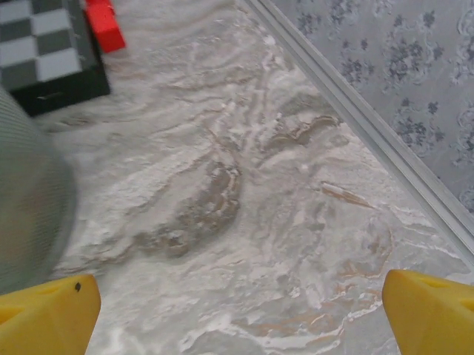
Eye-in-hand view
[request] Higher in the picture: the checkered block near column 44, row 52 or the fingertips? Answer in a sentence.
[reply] In the picture, the checkered block near column 44, row 52 appears higher than the fingertips.
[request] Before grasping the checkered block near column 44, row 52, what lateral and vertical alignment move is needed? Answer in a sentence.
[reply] Go 21.3 cm to the left and 6.3 cm up.
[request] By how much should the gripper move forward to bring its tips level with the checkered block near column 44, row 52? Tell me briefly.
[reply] The checkered block near column 44, row 52: 27.6 cm.
